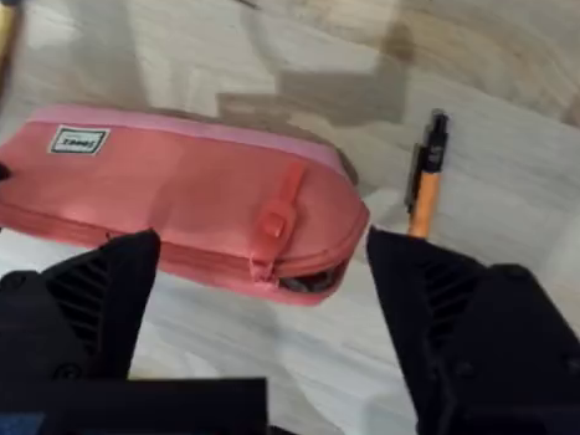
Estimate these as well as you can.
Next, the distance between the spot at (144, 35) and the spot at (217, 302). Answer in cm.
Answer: around 21.6cm
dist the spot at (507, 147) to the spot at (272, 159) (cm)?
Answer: around 12.9cm
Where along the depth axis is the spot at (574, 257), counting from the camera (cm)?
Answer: around 29.0cm
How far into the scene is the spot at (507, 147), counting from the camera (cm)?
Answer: around 25.8cm
